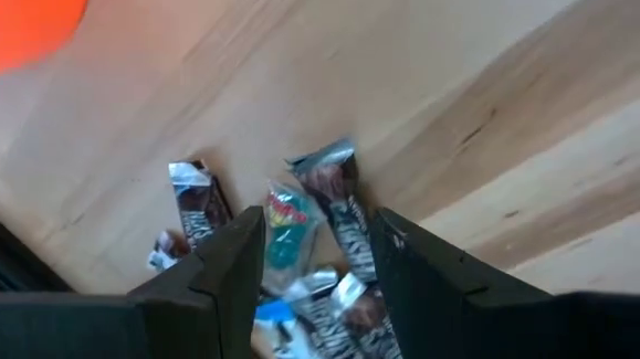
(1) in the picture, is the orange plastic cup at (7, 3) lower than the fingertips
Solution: No
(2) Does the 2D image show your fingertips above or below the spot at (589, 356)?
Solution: Above
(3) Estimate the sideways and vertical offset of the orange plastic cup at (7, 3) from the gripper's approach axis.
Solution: 11.6 centimeters to the left / 6.6 centimeters up
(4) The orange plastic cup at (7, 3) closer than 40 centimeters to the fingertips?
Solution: Yes
